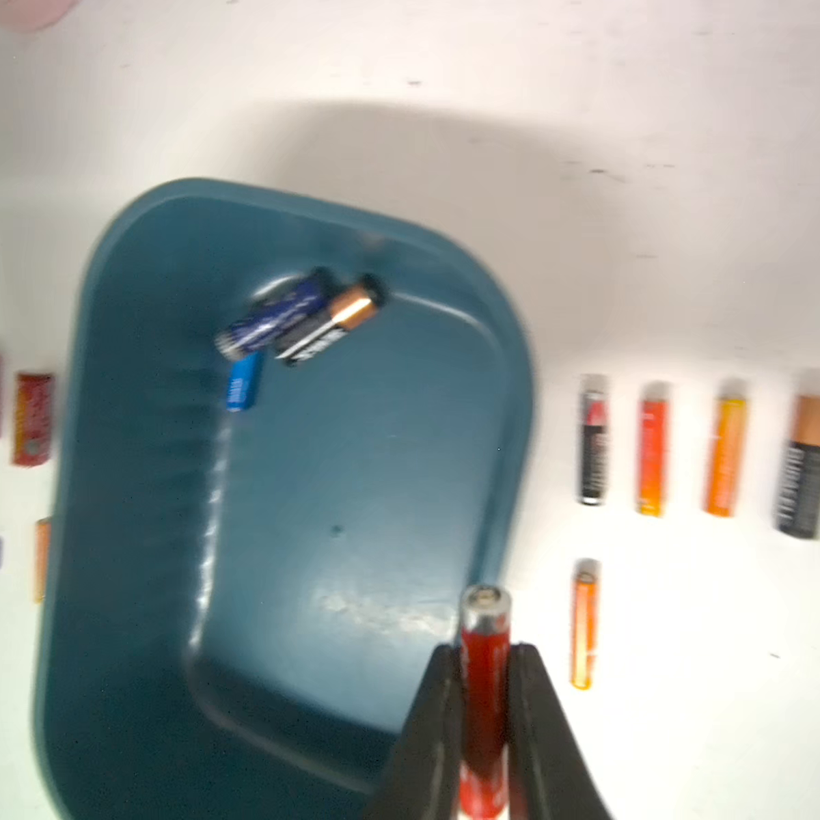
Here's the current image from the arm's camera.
How far are the pincers' tips from the dark teal storage box @ (385, 462)?
A) 0.480 m
B) 0.121 m
C) 0.241 m
D) 0.061 m
B)
Shift the hand to face the red battery @ (484, 623): how much over and up or down?
right 0.002 m, then up 0.019 m
